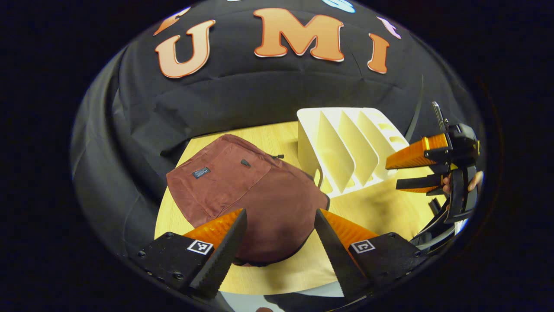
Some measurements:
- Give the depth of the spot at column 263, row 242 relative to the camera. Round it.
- 0.24 m
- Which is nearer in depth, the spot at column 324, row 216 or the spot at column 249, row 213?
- The spot at column 324, row 216
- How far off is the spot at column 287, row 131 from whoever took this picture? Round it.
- 0.66 m
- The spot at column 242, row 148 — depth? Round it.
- 0.41 m
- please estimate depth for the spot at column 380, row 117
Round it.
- 0.40 m
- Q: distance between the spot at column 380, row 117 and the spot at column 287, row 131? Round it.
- 0.43 m
